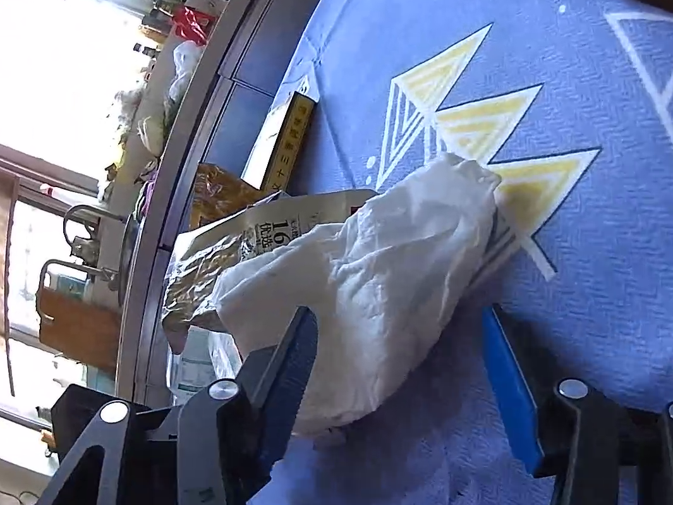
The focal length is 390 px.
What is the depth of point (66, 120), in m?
0.987
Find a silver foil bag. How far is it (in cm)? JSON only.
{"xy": [225, 255], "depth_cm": 17.5}
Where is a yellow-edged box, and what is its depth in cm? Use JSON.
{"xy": [294, 135], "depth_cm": 29.5}
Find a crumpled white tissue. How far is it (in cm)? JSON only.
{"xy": [389, 274], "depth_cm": 13.2}
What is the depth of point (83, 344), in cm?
104.9
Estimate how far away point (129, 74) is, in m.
1.017
